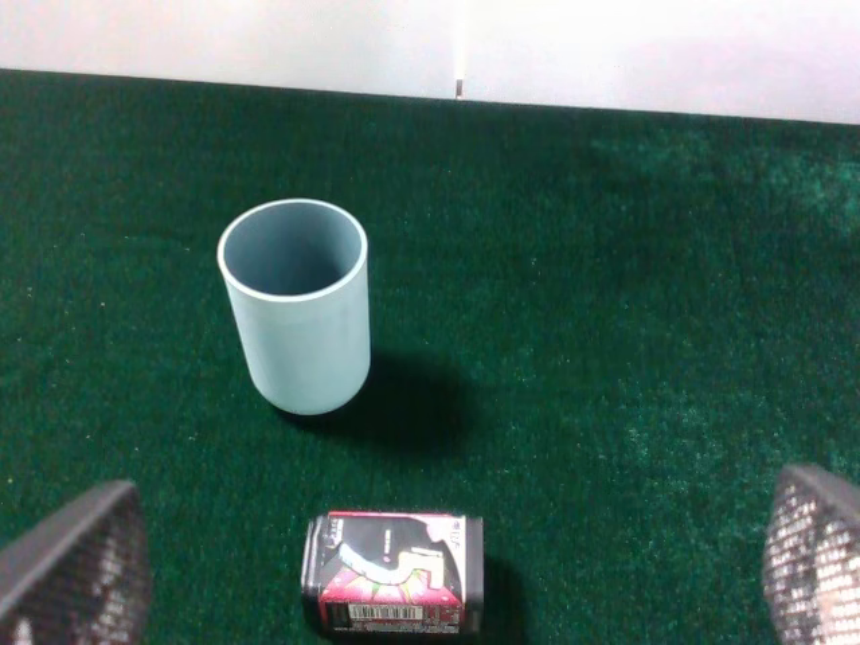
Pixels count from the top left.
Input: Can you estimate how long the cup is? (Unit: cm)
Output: 11.4 cm.
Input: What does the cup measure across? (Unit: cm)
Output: 6.7 cm.
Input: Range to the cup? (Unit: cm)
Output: 38.0 cm.
